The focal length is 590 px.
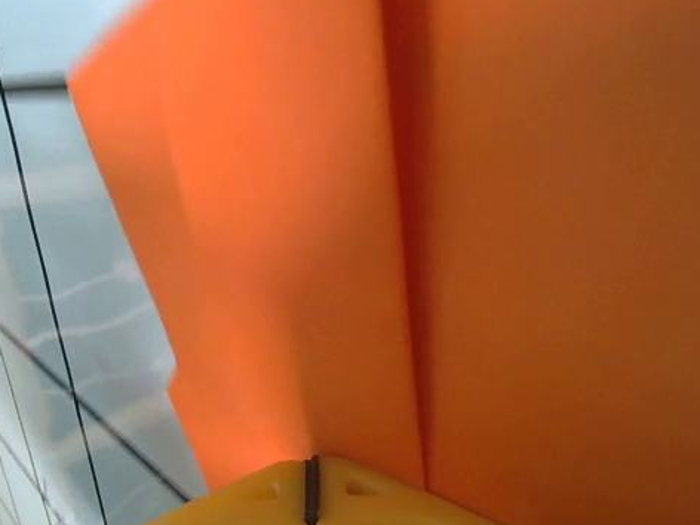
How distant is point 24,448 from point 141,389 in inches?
7.85

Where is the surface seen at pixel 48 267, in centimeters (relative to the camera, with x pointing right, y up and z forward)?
(-9.2, -0.2, 17.1)

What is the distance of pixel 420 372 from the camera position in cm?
7.4

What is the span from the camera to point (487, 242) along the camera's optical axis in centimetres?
6.2

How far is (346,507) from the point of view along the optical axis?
0.238 ft

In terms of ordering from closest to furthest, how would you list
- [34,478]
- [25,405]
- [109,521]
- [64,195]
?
[64,195] → [109,521] → [25,405] → [34,478]

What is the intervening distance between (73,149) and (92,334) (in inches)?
2.14

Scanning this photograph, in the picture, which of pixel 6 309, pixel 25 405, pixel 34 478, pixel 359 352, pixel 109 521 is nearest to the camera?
pixel 359 352

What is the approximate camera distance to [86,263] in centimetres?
14.7

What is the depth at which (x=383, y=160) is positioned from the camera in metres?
0.07

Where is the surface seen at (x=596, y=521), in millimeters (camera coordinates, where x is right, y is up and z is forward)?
(25, -27, 62)

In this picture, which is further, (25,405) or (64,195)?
(25,405)

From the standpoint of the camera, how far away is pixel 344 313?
0.08 metres

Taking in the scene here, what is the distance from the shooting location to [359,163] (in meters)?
0.07

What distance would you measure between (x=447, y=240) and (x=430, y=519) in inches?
1.32

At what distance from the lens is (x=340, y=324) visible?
0.265ft

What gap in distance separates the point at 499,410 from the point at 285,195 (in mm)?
39

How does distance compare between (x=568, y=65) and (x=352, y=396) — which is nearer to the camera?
(x=568, y=65)

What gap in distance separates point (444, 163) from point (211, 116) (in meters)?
0.04

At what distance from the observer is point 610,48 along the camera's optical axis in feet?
0.16

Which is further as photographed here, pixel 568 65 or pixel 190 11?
pixel 190 11

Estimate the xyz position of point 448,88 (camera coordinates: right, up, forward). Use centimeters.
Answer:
(1.0, 1.7, 6.0)
